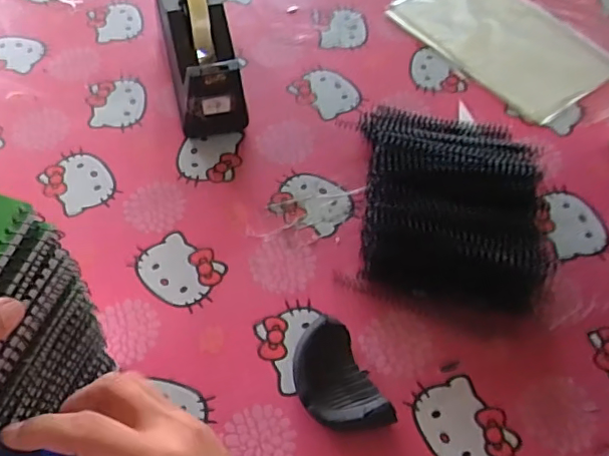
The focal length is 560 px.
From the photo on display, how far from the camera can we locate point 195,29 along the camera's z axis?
1.984ft

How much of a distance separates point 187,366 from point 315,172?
0.861 feet

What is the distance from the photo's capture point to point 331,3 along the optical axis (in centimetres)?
80.0

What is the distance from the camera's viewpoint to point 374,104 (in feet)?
2.261

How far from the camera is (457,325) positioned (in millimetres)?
554

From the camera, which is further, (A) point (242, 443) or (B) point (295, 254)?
(B) point (295, 254)

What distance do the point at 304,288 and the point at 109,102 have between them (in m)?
0.332

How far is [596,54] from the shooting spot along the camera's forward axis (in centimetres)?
78.5

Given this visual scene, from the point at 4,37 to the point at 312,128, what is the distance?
42.7 cm

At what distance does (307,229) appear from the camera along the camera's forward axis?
0.598 m

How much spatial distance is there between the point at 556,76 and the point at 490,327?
1.217 ft

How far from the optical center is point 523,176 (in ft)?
1.928

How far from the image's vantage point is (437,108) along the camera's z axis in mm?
705

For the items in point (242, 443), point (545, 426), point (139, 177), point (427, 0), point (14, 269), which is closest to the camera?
point (14, 269)

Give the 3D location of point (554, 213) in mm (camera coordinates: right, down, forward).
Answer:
(266, -15, 666)

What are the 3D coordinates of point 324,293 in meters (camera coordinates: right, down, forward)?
(0.017, 0.064, 0.558)

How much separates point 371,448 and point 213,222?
0.265 metres

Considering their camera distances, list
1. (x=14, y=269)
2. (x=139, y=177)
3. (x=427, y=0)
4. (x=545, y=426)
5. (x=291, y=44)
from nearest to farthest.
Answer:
(x=14, y=269)
(x=545, y=426)
(x=139, y=177)
(x=291, y=44)
(x=427, y=0)

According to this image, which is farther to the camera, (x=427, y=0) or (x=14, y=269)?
(x=427, y=0)

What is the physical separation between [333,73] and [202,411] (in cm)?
44.4

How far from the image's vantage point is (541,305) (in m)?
0.559

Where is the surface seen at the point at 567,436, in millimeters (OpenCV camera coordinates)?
(221, 180, 528)

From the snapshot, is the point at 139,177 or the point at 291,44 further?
the point at 291,44
